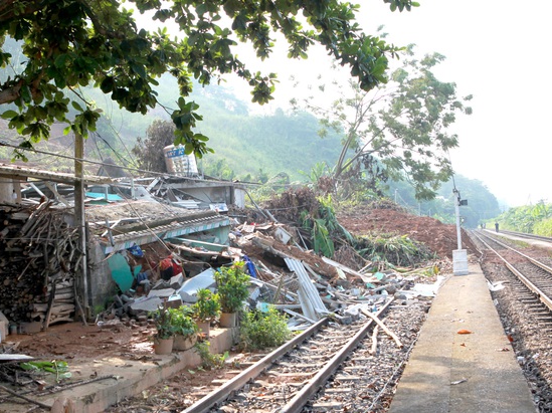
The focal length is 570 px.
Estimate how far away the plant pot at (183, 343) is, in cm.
925.0
